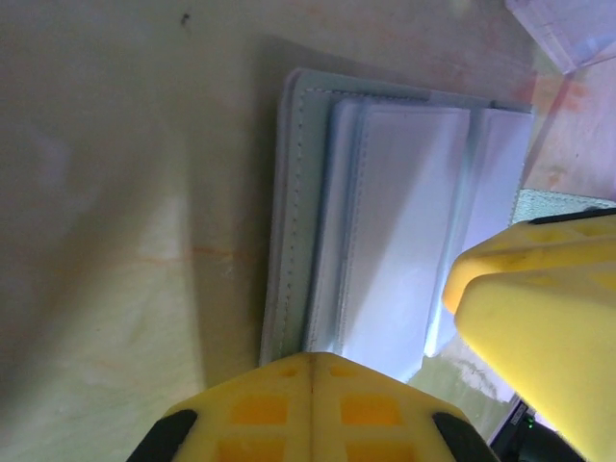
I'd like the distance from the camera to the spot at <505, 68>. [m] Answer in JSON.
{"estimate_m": 0.150}
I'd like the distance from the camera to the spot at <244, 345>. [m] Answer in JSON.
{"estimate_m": 0.086}
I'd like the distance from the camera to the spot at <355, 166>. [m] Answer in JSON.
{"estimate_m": 0.086}
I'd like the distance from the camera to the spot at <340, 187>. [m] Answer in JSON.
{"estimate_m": 0.085}
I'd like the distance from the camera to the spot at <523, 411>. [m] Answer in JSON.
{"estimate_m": 0.428}
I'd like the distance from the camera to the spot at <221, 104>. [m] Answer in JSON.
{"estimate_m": 0.066}
